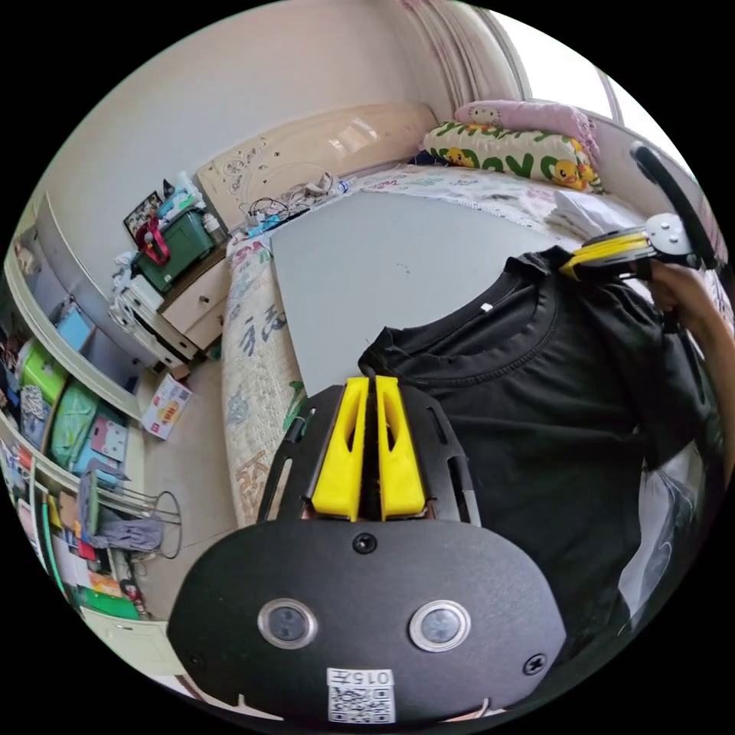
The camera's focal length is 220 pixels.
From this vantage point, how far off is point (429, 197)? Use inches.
about 20.5 in
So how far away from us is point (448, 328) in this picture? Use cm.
about 21.2 cm
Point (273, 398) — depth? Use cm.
about 27.0 cm
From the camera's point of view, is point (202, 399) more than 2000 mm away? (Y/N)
N
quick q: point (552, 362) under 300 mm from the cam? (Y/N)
Y
